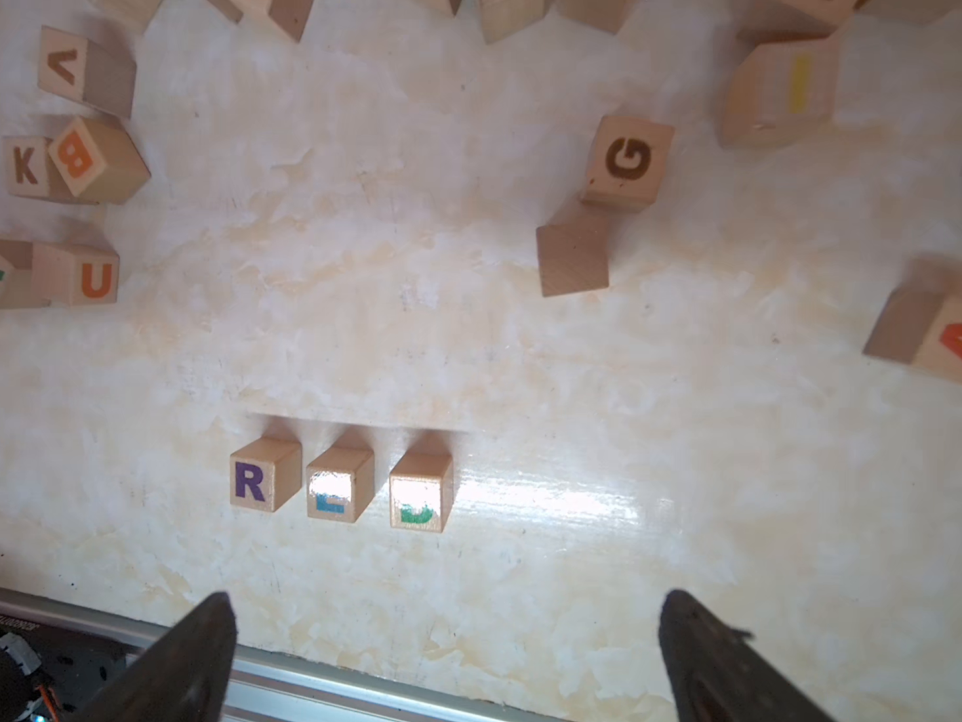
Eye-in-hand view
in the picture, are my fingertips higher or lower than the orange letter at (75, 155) In the picture, the fingertips appear lower than the orange letter at (75, 155).
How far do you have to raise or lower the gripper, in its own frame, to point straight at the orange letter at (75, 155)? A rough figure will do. In the gripper frame, the vertical correction needed to align with the orange letter at (75, 155) is 0.08 m up.
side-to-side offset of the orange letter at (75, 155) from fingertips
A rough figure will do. For the orange letter at (75, 155): 0.20 m to the left.
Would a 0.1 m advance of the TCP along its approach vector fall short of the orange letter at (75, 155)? Yes.
